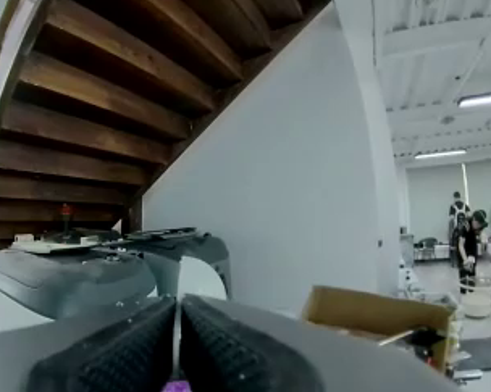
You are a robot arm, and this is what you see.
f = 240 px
Operator: distance camera the wooden staircase underside at column 141, row 36
Answer in m. Round it. Answer in a sentence.
Robot: The wooden staircase underside at column 141, row 36 sits 1.0m from the camera.
Operator: Find the real distance, not the image one, between the spot at pixel column 38, row 155 and the wooden staircase underside at column 141, row 36. Answer in m. Round it. Answer in a sentence.
Robot: The real-world distance between the spot at pixel column 38, row 155 and the wooden staircase underside at column 141, row 36 is approximately 0.9m.
Operator: Give me the depth of the spot at pixel column 271, row 168. Answer in m. Round it. Answer in a sentence.
Robot: Relative to the camera, the spot at pixel column 271, row 168 sits at a depth of 1.5m.
Operator: Where along the depth axis is the spot at pixel column 141, row 115, counting from the camera? Answer in m. Round it. Answer in a sentence.
Robot: The spot at pixel column 141, row 115 is at a depth of 1.3m.
